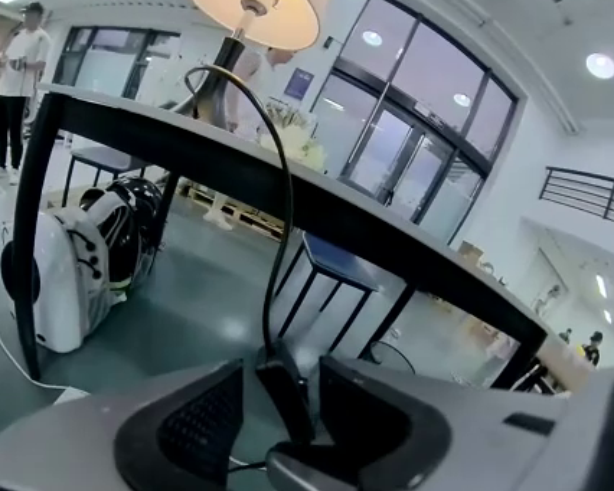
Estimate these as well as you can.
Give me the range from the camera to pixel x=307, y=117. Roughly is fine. 278 cm.
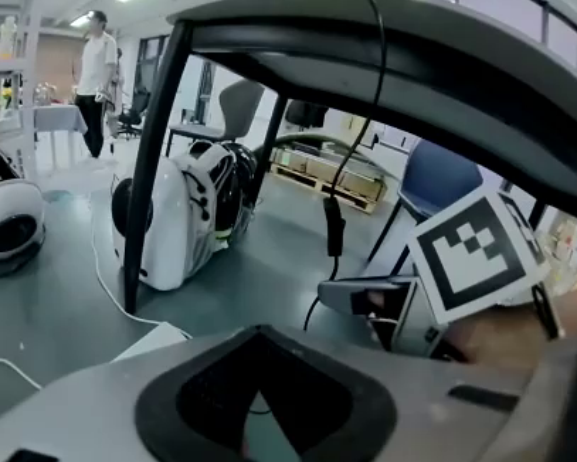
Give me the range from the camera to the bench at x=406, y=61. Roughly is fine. 20 cm.
